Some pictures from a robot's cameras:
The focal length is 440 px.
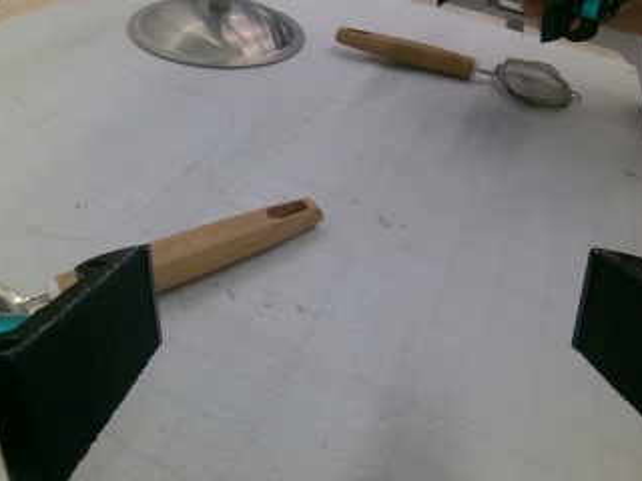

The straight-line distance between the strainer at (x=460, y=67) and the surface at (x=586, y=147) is 12.0 cm.
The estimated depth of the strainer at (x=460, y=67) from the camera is 36.7 cm.
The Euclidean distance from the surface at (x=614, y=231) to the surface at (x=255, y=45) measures 29.7 cm.
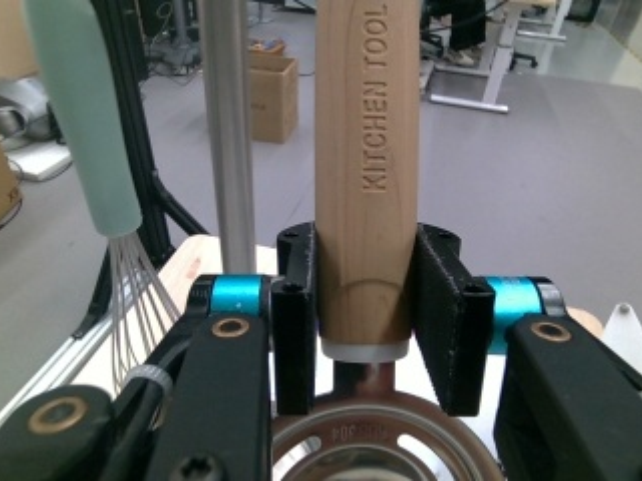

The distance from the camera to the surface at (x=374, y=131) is 8.6 cm.
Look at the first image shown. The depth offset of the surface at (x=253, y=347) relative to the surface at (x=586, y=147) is -15.0 cm.
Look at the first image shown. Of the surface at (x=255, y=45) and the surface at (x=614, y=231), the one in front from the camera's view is the surface at (x=614, y=231).
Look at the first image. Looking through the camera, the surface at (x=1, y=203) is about 21.1 cm away.
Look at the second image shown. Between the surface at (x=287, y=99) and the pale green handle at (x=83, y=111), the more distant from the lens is the surface at (x=287, y=99).
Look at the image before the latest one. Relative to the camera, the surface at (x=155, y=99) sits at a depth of 29.4 cm.
